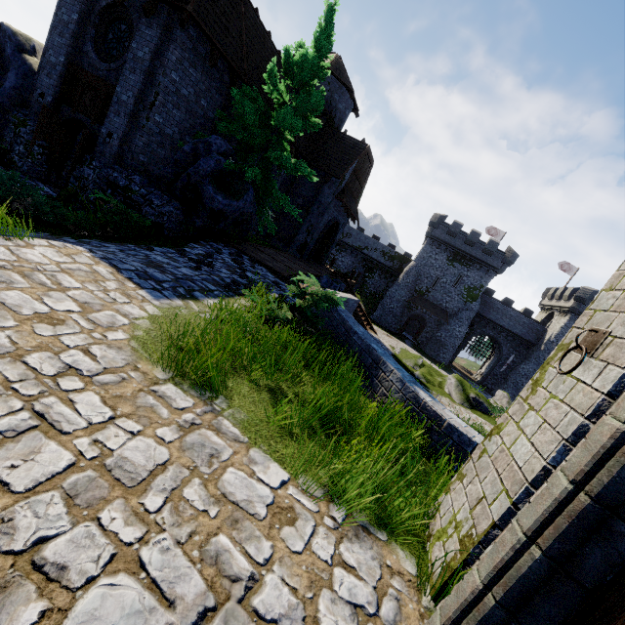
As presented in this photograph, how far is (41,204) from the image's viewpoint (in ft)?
27.8

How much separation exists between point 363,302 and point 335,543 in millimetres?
47896

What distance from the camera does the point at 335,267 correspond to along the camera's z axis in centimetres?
5059

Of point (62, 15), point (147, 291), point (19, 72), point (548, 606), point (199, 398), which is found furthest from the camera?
point (19, 72)

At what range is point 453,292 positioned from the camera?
140ft

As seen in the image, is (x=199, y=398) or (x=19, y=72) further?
(x=19, y=72)

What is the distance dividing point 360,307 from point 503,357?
101 ft

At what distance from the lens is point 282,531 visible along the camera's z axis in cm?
222

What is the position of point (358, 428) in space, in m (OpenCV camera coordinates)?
(0.62, 1.55, 4.18)

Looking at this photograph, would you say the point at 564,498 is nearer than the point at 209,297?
Yes

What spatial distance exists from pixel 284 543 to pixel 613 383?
235 centimetres

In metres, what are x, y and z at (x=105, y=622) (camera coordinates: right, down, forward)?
(-0.91, 1.37, 1.38)

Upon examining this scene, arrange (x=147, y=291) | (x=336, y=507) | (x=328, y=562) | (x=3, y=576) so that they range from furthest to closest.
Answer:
(x=147, y=291) > (x=336, y=507) > (x=328, y=562) > (x=3, y=576)

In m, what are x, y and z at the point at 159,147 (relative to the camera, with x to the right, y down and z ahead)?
(-5.79, -6.23, 11.84)

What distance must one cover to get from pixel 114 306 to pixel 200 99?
1193 centimetres

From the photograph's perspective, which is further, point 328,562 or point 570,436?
point 328,562

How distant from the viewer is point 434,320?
43.8m

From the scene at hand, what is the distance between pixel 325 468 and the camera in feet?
9.62

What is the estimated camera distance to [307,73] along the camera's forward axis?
11.6m

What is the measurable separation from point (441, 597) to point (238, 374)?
2.77 metres

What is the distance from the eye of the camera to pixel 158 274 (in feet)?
18.0

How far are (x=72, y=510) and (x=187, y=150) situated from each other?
38.2ft

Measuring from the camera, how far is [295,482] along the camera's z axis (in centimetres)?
271
